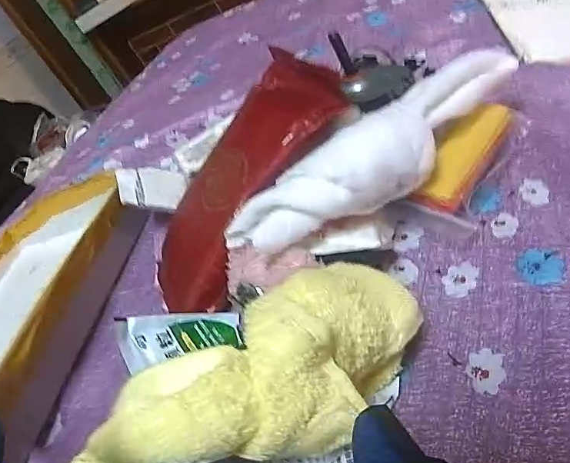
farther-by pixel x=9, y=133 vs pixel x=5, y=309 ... 98 centimetres
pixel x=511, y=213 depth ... 23 centimetres
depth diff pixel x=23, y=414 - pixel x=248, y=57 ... -37 centimetres
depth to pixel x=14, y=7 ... 145 centimetres
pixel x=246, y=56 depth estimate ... 60 centimetres
